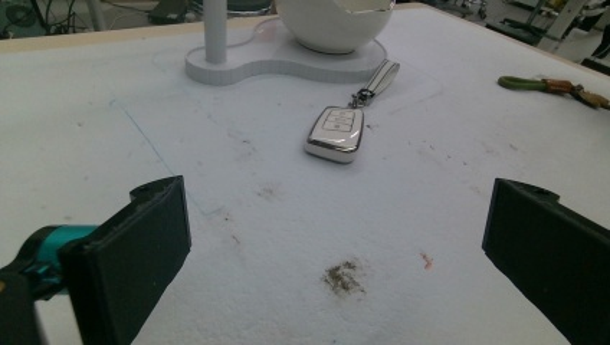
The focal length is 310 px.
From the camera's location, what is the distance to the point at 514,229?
0.084m

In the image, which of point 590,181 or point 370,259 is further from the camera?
point 590,181

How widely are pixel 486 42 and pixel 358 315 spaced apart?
1.972 ft

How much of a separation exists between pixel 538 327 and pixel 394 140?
6.39 inches

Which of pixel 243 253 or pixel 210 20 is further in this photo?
pixel 210 20

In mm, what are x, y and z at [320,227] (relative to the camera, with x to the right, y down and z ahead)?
(10, 34, 190)

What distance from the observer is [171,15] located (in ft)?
6.232

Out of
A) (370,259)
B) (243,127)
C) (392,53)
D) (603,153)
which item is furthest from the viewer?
(392,53)

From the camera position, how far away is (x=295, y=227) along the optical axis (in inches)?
7.35

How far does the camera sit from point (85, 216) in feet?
0.557

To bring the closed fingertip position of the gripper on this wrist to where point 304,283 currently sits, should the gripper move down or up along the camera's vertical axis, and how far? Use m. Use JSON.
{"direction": "down", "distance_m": 0.052}

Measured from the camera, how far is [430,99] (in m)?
0.347

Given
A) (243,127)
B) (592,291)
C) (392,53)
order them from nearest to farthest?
1. (592,291)
2. (243,127)
3. (392,53)

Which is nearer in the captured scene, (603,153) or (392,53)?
(603,153)

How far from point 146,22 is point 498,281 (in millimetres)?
2220

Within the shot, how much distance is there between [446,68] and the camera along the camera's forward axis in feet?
1.411

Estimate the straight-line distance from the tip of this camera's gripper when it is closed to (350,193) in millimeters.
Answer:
106

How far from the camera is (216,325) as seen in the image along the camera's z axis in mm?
139

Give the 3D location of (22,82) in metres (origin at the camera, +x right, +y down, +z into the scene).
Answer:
(-0.229, -0.072, 0.251)

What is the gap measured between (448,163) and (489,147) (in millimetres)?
63

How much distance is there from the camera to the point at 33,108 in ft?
0.753

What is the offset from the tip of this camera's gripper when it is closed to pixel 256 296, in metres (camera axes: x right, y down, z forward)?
(-0.034, 0.055, 0.040)

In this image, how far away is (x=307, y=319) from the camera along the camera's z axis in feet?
0.485

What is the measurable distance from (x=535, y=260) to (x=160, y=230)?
94 mm

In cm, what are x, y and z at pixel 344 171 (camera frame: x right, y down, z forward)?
(3.0, 0.0, 23.2)

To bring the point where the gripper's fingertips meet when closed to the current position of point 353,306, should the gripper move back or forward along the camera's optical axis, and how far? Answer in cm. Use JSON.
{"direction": "forward", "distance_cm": 4.4}

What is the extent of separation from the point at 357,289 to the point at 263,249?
54 mm
